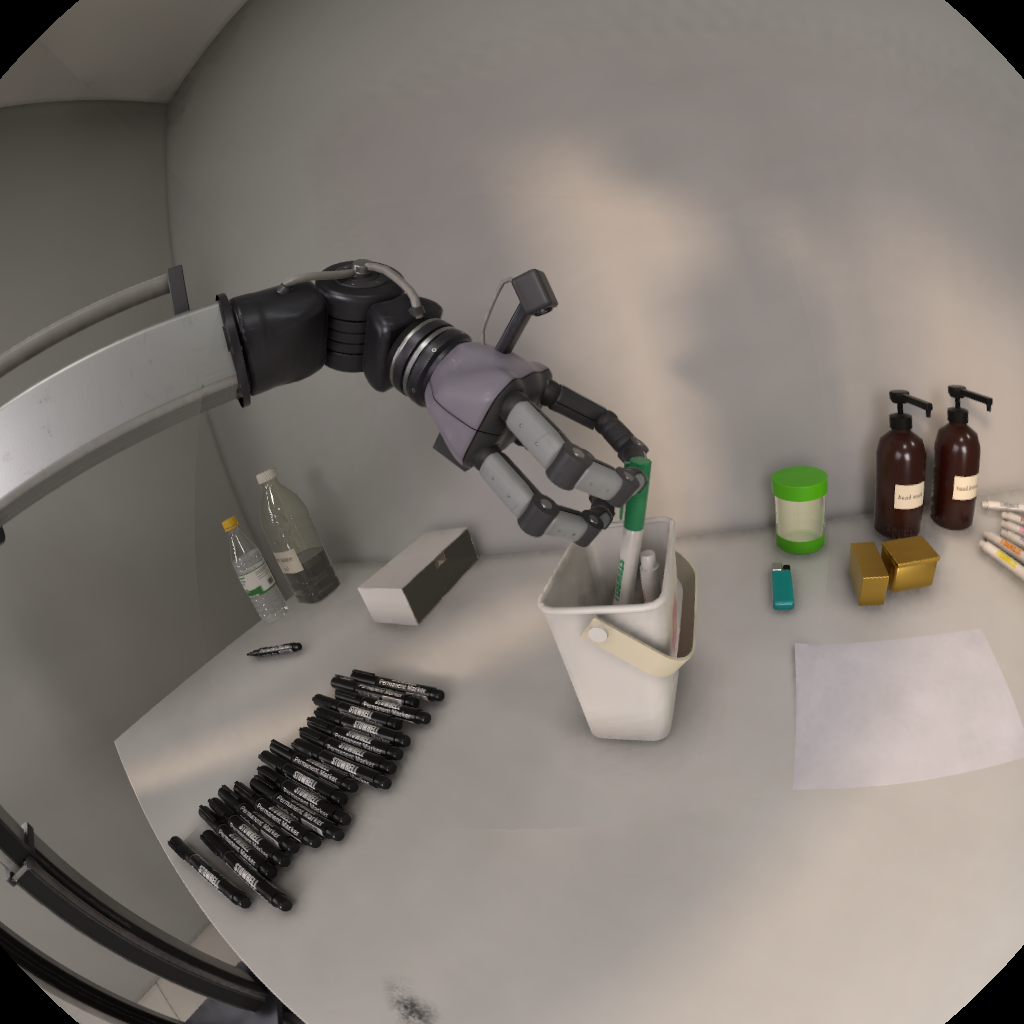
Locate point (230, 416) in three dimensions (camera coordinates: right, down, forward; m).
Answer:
(-0.752, -0.255, 0.878)

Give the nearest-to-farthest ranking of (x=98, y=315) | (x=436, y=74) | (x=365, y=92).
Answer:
(x=98, y=315) < (x=436, y=74) < (x=365, y=92)

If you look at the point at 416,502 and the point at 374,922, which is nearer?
the point at 374,922

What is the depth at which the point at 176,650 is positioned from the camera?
2.513 feet

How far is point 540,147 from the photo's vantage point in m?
0.392

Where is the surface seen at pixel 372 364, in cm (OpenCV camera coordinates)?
(-9.6, -10.1, 25.3)

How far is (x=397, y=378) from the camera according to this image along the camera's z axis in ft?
0.816

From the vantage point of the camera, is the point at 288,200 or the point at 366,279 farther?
the point at 288,200

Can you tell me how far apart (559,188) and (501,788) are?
66.4cm

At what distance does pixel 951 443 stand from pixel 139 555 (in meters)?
1.553

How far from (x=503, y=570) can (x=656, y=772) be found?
418mm

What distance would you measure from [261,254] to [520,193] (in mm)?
602

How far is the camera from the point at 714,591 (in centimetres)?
41.1

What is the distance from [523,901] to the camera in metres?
0.168

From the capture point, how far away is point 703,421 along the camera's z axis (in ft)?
1.569

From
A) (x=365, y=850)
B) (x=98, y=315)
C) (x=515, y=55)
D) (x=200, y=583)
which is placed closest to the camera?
(x=98, y=315)

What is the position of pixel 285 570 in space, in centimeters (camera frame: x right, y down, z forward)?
(-43.5, 11.2, 68.8)

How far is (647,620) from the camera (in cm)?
21.6

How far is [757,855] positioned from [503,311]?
24.96 inches

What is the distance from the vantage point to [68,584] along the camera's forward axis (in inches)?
20.58

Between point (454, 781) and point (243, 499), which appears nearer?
point (454, 781)

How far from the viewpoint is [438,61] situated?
350 millimetres

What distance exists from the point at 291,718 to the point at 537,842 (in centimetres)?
34.0
